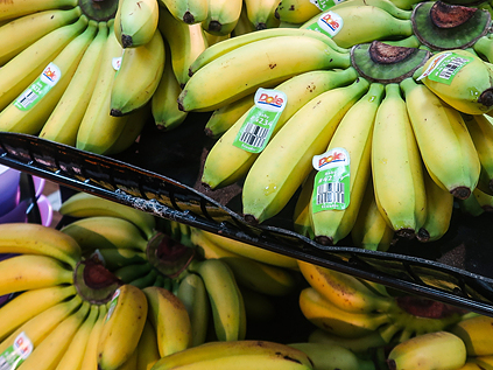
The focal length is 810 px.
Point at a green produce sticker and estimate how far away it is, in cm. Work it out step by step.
Location: (261, 120)
Opposite edges: (245, 151), (275, 90)
Size in pixels = sqrt((275 - 245)**2 + (151 - 90)**2) = 68 px
Physical size ~ 6.9 cm
Distance from the camera = focal length * physical size / size in pixels = 810 * 6.9 / 68 = 82.2 cm
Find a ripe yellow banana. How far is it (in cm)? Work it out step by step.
Location: (398, 166)
Opposite edges: (388, 84), (405, 236)
Size in pixels = sqrt((405 - 388)**2 + (236 - 84)**2) = 153 px
Physical size ~ 14.5 cm
Distance from the camera = focal length * physical size / size in pixels = 810 * 14.5 / 153 = 76.8 cm
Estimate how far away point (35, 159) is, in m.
0.928
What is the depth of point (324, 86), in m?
0.852
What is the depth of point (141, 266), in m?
1.151
